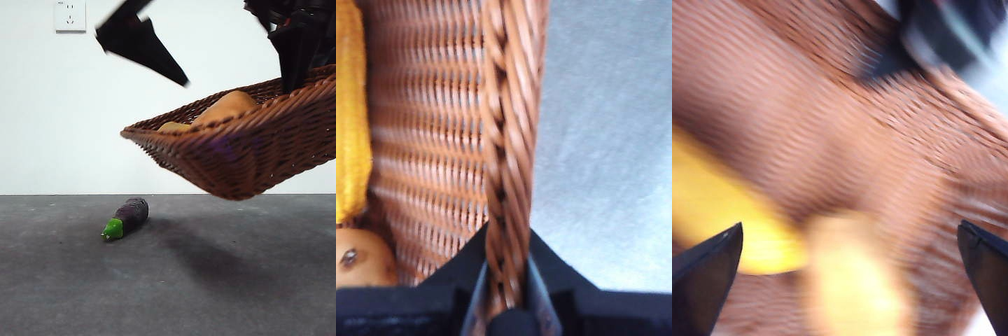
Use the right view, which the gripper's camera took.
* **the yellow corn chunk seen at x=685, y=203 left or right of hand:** left
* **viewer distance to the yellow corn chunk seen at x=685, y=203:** 193 millimeters
